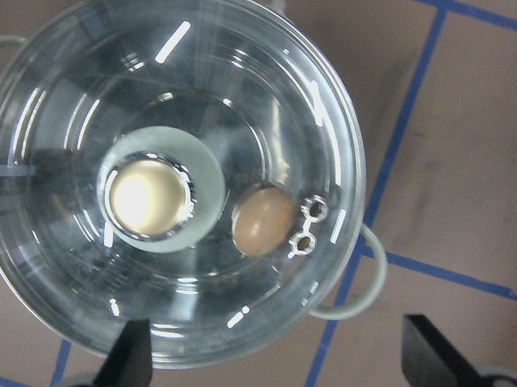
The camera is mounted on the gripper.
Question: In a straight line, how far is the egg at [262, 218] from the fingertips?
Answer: About 0.159 m.

